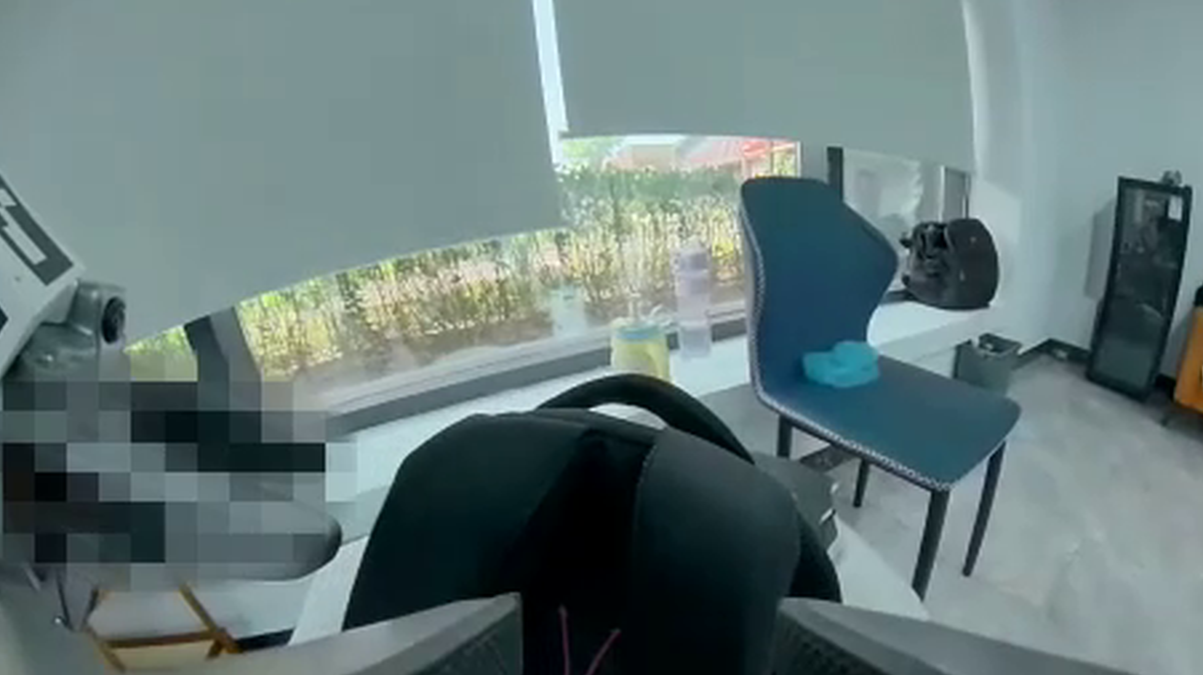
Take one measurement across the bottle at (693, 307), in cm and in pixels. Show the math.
Real size ≈ 30.0 cm
Edges: (690, 244), (696, 355)
Apparent size = sqrt((696 - 690)^2 + (355 - 244)^2) = 111 px
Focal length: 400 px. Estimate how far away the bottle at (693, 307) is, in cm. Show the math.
Distance = focal length * real size / apparent size = 400 * 30.0 / 111 = 108.1 cm
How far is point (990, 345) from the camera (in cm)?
142.7
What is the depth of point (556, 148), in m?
0.810
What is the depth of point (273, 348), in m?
0.865
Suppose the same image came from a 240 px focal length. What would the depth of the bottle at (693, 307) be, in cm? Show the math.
Distance = focal length * real size / apparent size = 240 * 30.0 / 111 = 64.9 cm
